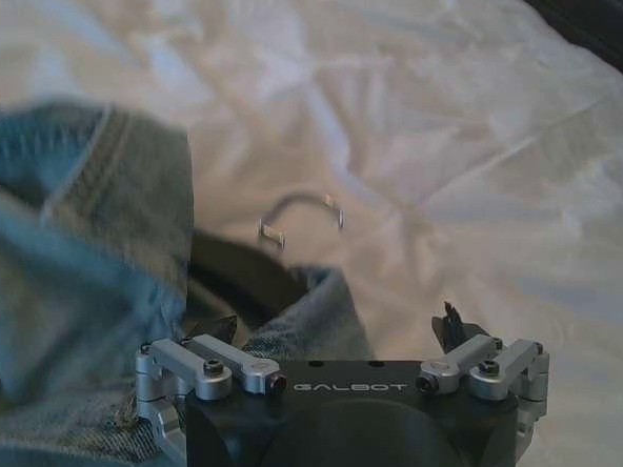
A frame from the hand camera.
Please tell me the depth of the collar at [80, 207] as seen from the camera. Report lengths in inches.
7.1 in

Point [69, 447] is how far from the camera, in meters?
0.164 m

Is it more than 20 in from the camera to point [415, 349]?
no

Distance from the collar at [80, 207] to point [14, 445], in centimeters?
9.7 cm

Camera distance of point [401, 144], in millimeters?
452 mm

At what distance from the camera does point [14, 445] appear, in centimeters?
16.1 cm

